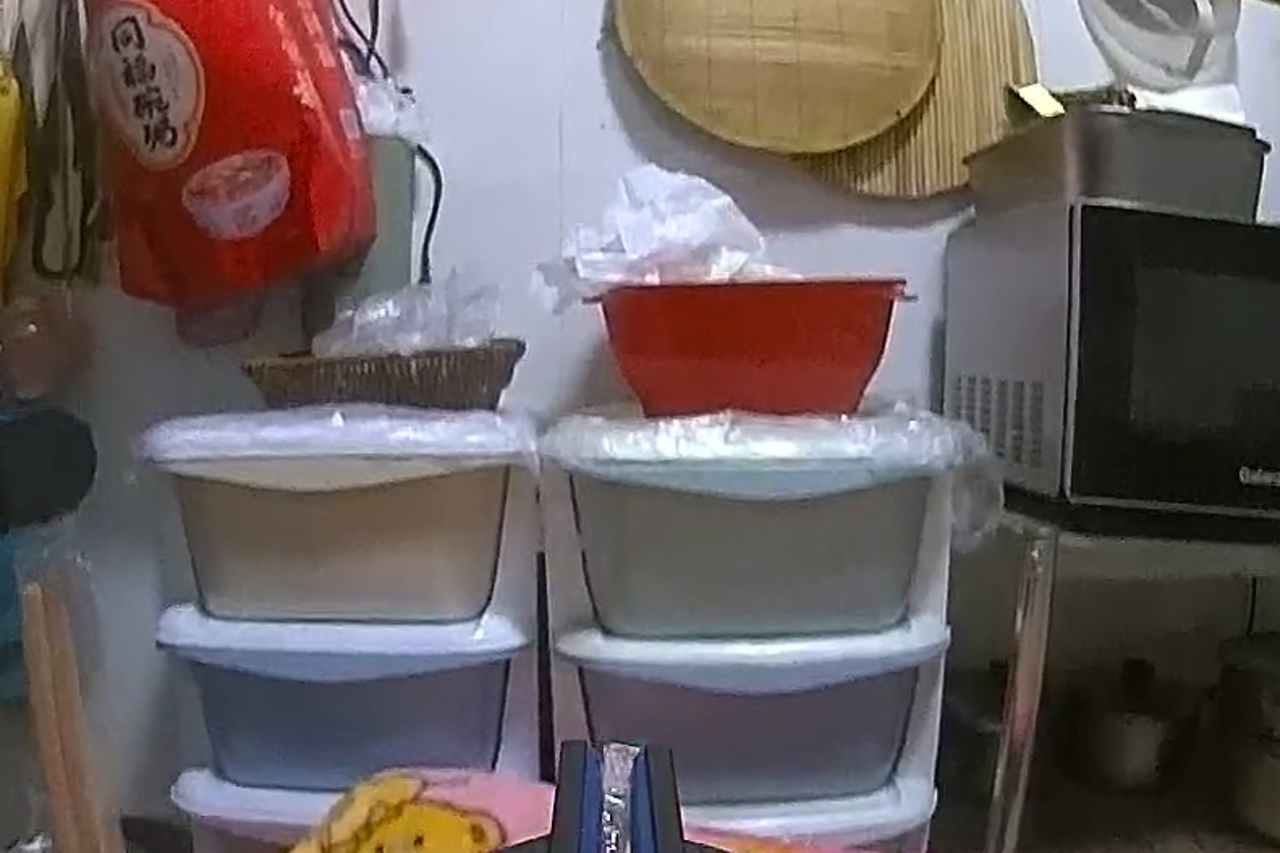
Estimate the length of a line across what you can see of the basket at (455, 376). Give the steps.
Actual size ~ 22.6 cm
Opposite edges: (259, 391), (513, 371)
Size in the image = sqrt((513 - 259)**2 + (391 - 371)**2) = 255 px
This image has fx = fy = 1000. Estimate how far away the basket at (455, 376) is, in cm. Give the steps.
Distance = focal length * actual size / size in the image = 1000 * 22.6 / 255 = 88.6 cm
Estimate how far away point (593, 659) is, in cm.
80.6
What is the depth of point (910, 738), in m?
0.868
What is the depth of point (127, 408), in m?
1.077
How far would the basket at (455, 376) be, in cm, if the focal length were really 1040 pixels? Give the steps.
Distance = focal length * actual size / size in the image = 1040 * 22.6 / 255 = 92.2 cm
